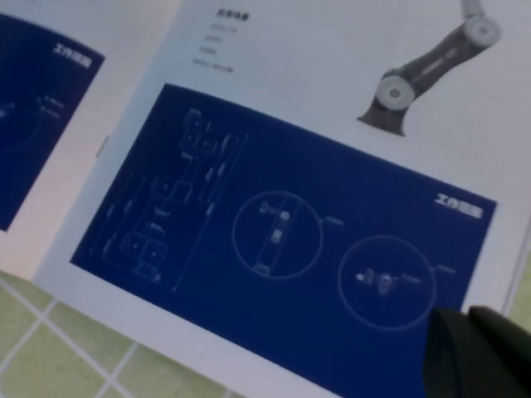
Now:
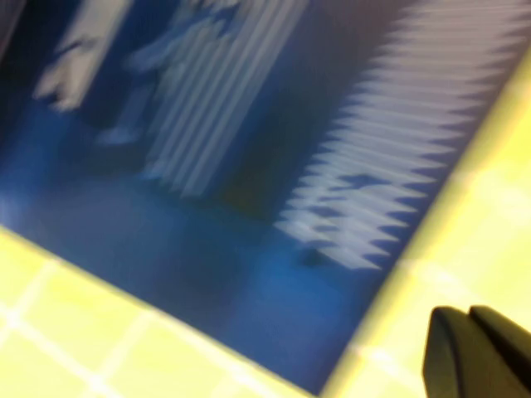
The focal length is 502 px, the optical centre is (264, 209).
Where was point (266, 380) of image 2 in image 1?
out of view
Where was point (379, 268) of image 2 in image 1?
hidden
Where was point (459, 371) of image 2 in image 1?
on the gripper
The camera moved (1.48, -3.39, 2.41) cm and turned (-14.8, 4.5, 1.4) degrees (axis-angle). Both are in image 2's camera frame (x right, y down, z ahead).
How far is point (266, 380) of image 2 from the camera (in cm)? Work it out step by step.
In image 1: out of view, so can't triangulate
Estimated depth ≈ 22.9 cm
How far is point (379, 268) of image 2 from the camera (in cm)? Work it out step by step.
In image 1: hidden, so can't triangulate
Estimated depth ≈ 22.0 cm
